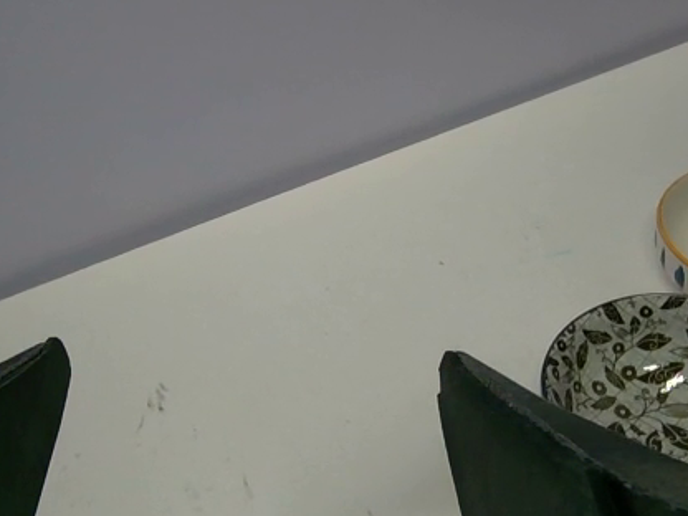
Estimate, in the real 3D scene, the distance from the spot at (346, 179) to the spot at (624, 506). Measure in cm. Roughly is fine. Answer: Roughly 55 cm in a straight line.
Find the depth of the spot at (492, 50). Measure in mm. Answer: It's roughly 607 mm from the lens.
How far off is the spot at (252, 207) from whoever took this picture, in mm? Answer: Estimated at 607 mm.
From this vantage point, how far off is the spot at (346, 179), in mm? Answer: Depth: 609 mm.
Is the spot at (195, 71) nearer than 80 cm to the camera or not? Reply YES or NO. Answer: YES.
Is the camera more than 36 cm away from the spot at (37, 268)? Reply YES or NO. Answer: YES.
